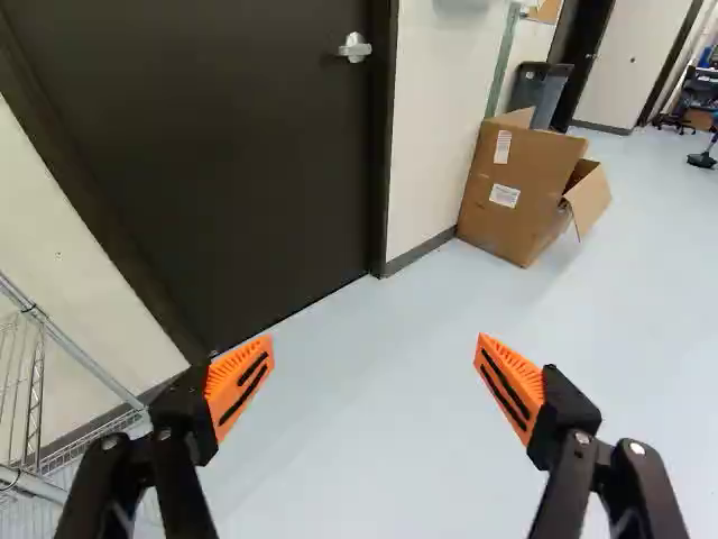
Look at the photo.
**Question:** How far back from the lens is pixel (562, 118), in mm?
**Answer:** 3741

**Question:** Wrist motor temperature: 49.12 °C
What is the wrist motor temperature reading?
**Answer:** The wrist motor temperature reads 49.12 °C.

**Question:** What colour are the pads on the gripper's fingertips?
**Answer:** Orange with black strips

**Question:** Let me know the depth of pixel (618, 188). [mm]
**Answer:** 2414

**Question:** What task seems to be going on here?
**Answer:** The open, empty gripper seems to be facing a closed door, perhaps to open it, but the photo doesn't make the task certain.

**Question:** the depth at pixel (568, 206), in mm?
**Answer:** 1333

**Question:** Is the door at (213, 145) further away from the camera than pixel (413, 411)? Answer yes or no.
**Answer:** no

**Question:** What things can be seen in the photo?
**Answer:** A dark door, an open cardboard box, a grey bin, a wire rack, a pale floor and two gripper fingers are in view.

